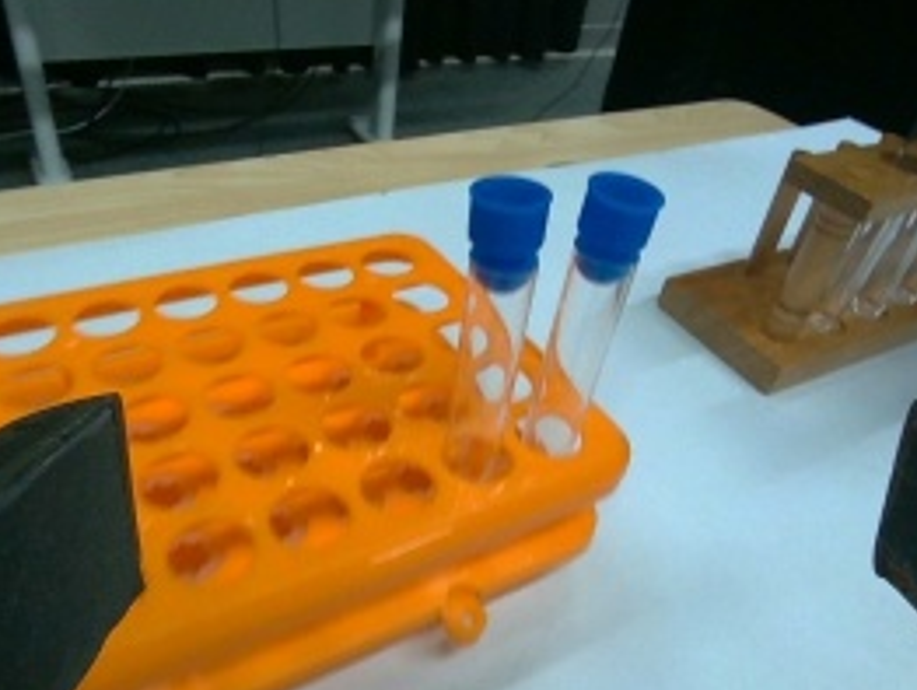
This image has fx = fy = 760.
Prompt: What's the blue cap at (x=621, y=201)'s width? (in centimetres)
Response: 1.4 cm.

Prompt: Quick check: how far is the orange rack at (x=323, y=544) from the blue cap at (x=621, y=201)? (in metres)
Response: 0.095 m.

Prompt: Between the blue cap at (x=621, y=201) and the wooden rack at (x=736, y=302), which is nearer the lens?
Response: The blue cap.

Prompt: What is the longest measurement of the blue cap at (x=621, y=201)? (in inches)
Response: 0.9 in.

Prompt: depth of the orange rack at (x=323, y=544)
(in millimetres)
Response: 165 mm.

